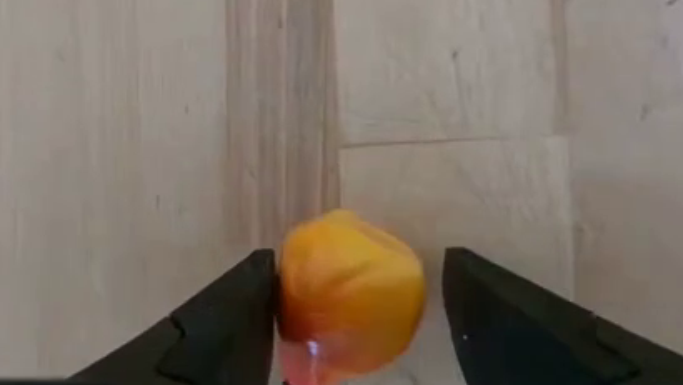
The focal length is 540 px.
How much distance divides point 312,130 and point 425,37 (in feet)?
0.105

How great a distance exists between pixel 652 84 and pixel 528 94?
24 mm

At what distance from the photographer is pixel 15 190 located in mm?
131

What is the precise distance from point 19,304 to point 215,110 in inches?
2.81

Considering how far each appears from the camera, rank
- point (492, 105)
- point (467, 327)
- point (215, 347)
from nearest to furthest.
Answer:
point (215, 347), point (467, 327), point (492, 105)

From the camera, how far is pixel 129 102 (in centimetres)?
12.6

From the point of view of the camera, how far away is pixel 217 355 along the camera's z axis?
0.209ft

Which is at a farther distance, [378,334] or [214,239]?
[214,239]

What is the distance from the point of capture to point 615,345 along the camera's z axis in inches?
2.68

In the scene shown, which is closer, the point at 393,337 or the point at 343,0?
the point at 393,337

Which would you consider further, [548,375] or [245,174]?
[245,174]

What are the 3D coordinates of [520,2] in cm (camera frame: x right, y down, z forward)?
(3.7, -4.0, 11.5)

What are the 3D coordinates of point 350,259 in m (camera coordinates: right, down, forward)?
(0.001, 0.012, 0.095)

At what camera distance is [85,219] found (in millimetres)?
129

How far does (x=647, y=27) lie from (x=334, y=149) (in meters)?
0.069

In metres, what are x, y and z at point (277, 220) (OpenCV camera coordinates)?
(-0.015, 0.006, 0.123)

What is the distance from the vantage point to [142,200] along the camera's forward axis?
0.415 feet

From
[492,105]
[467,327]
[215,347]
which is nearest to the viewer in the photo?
[215,347]

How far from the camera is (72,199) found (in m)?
0.129

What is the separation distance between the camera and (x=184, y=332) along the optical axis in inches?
2.70

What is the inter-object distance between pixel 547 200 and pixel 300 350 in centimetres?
6.0

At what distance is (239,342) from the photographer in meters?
0.073

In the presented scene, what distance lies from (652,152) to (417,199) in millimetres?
48
